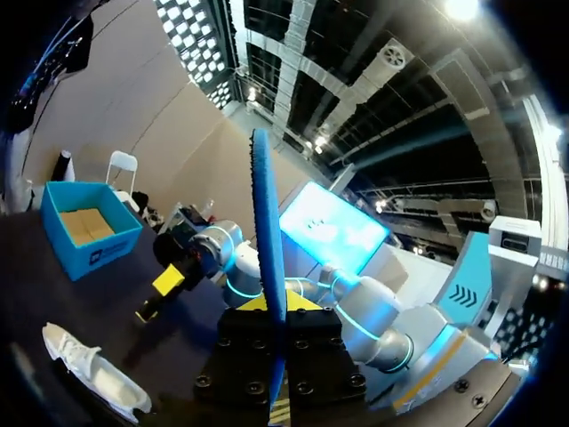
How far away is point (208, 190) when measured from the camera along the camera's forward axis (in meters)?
2.371

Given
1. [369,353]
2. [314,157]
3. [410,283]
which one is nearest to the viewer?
[369,353]

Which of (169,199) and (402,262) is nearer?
(169,199)

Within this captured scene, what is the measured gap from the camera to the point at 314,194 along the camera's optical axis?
2005 millimetres

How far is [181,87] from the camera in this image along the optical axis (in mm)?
1699

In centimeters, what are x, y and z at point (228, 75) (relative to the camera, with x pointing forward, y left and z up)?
(622.8, 239.0, 625.4)

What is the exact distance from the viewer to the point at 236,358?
0.200 ft

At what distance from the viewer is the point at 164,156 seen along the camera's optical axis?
2131mm

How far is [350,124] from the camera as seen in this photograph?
599.2 cm

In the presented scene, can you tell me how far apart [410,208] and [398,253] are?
17.720 ft

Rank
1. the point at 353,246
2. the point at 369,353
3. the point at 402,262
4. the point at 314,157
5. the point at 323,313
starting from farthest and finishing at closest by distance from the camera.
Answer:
the point at 314,157 > the point at 402,262 > the point at 353,246 > the point at 369,353 > the point at 323,313

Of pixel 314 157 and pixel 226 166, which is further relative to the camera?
pixel 314 157

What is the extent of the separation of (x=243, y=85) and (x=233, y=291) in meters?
9.422

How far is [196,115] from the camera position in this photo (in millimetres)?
2098

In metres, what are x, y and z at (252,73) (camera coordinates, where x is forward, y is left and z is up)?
(6.042, 1.270, 6.005)

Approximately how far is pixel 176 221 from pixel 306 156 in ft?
26.039

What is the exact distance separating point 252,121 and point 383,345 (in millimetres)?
9638

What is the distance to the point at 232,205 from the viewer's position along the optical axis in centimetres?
233.5

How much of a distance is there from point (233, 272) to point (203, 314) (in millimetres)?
420

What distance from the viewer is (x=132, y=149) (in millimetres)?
1711

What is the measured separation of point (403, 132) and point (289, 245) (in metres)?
5.309

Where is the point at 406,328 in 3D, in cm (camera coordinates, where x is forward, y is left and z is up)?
(38.3, -35.7, -31.9)

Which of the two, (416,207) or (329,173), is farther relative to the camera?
(329,173)
